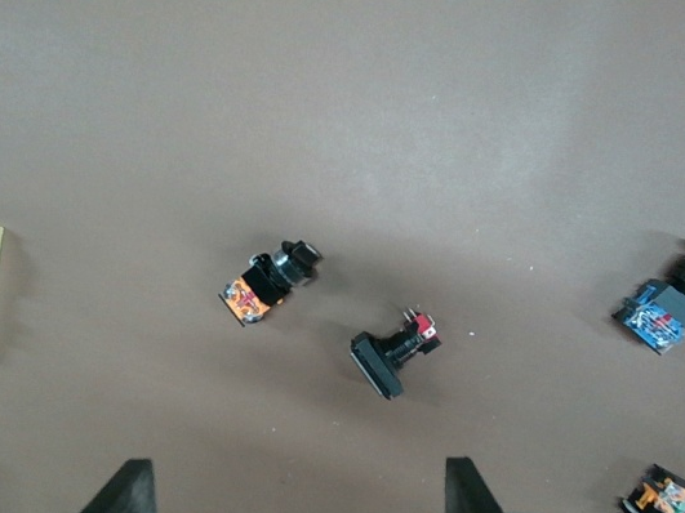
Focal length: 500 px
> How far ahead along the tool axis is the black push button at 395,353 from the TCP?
About 8.3in
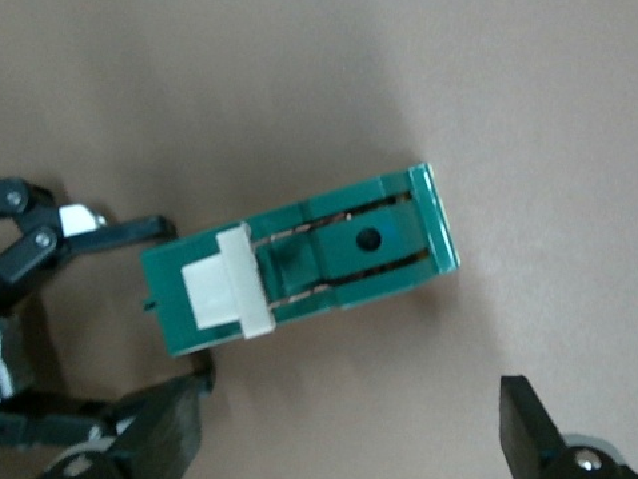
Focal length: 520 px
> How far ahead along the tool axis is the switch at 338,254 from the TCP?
About 0.9in
